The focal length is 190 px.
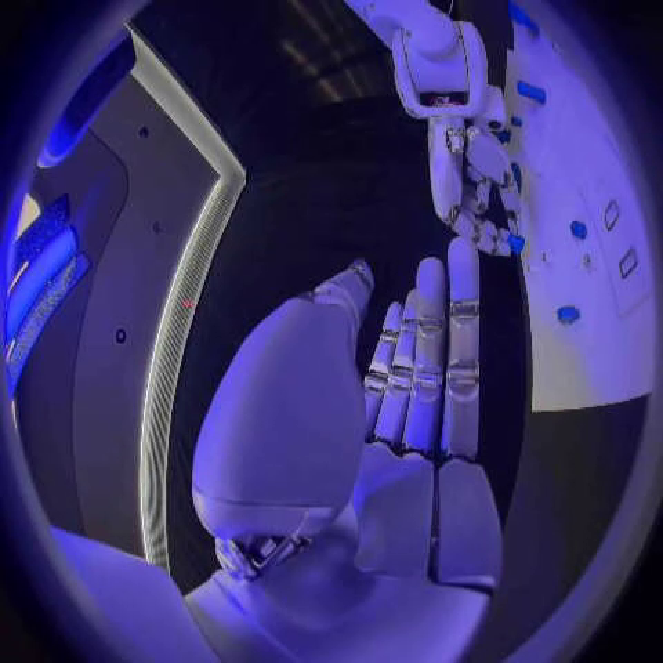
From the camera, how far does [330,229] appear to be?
89.6 cm

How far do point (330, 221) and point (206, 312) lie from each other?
95.4 centimetres

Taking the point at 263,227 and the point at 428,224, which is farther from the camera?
the point at 263,227

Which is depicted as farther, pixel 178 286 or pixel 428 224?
pixel 178 286

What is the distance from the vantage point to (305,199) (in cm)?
101.9

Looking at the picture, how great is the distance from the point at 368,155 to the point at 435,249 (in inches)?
26.54

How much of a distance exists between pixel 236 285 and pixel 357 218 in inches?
30.30

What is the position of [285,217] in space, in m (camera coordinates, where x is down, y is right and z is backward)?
(-0.561, -0.303, -1.046)

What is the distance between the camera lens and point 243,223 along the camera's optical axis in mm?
1205

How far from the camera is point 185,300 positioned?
3.718ft

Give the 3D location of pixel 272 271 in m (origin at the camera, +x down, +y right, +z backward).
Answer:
(-0.266, -0.337, -0.970)

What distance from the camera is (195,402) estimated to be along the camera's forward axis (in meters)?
0.977

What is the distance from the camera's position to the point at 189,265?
115.2 cm

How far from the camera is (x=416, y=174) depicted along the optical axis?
797mm

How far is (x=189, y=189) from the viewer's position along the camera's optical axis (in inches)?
42.44

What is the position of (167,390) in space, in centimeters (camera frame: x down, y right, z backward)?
(33.3, -120.6, -101.7)

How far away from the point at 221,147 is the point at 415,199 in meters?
1.637

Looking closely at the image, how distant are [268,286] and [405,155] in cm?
97.4

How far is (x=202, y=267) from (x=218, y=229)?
0.289 meters

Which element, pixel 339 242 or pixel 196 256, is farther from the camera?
pixel 196 256

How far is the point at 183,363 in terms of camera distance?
1114 mm
